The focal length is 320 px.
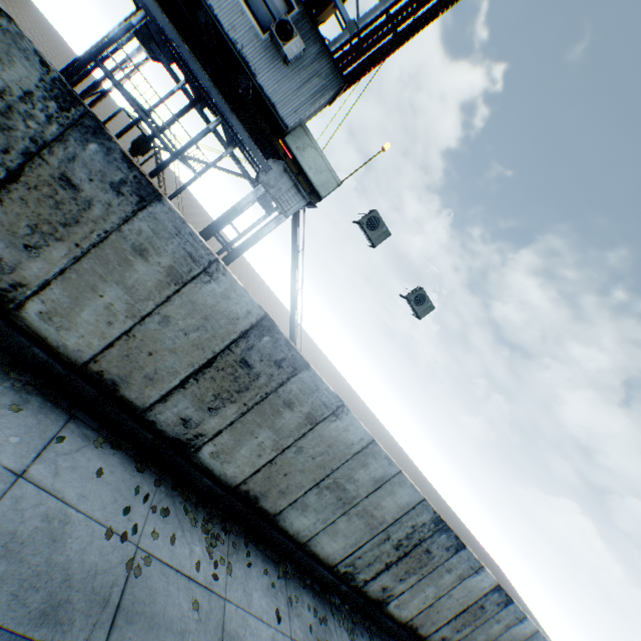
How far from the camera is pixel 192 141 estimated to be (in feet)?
35.3

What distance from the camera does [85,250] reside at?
4.73 meters

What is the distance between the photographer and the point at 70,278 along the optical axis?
4.80 m

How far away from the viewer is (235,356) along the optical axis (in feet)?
18.8

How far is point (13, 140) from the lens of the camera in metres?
4.18

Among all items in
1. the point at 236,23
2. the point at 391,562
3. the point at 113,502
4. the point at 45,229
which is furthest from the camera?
the point at 391,562

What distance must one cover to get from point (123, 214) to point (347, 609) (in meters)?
10.3

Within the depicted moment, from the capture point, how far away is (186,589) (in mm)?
4926

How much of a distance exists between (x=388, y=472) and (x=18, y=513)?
6344 mm

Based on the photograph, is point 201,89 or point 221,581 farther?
point 201,89

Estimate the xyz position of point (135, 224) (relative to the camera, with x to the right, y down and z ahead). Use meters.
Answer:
(-2.74, -1.42, 4.76)

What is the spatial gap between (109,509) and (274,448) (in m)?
2.82

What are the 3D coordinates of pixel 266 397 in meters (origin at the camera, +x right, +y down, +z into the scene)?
(-1.02, 1.46, 6.10)

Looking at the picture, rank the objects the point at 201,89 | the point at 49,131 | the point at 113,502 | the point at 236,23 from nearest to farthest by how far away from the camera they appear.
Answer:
the point at 49,131 → the point at 113,502 → the point at 236,23 → the point at 201,89

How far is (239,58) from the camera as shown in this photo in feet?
23.9

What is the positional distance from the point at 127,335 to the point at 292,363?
110 inches

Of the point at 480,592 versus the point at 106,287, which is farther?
the point at 480,592

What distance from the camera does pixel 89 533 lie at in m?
4.27

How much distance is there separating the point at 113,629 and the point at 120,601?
0.94 feet

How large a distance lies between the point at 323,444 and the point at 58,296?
5.32 metres

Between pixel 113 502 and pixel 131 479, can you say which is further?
pixel 131 479

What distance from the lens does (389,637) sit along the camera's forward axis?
30.0 feet

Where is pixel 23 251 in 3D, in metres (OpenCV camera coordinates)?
(-4.24, -0.98, 4.58)
